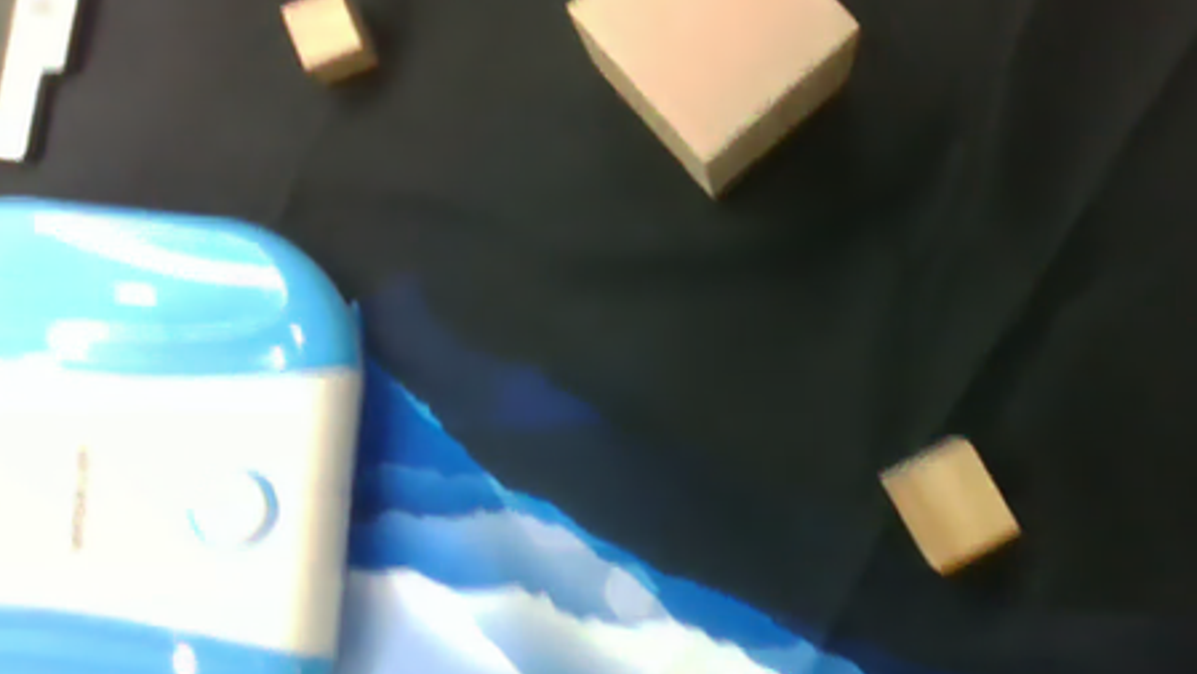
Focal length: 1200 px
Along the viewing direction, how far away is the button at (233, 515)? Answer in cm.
About 36.4 centimetres
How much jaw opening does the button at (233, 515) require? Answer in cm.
About 2.6 centimetres
